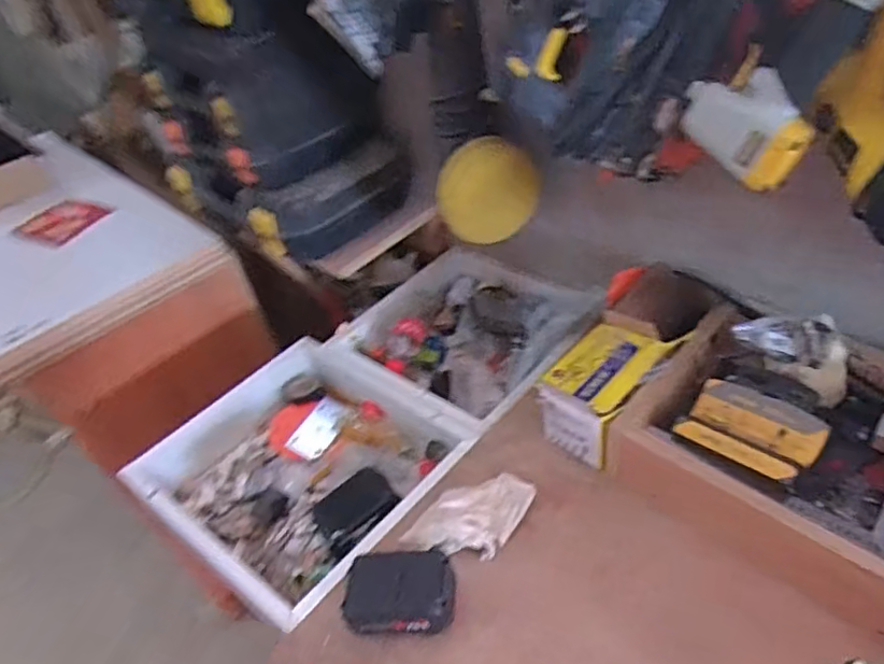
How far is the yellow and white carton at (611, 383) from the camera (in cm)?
85.7
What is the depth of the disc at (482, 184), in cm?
96.5
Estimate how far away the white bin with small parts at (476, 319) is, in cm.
108.9
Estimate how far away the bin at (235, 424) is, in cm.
92.8
